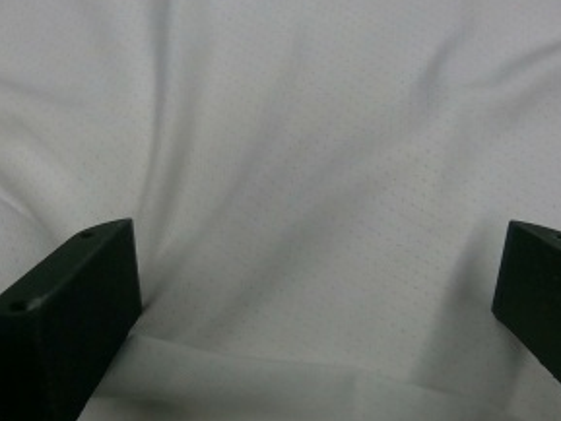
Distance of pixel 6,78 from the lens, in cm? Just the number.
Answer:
15.4
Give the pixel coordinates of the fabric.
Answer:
305,173
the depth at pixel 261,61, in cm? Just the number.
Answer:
14.9
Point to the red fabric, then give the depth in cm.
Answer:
red fabric not visible
